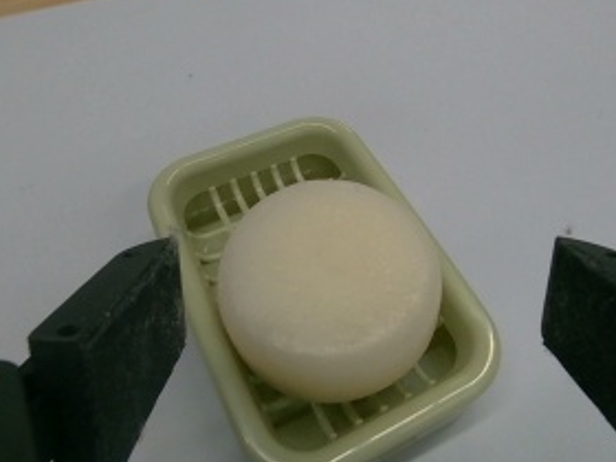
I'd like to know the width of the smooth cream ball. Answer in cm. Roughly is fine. Approximately 7 cm.
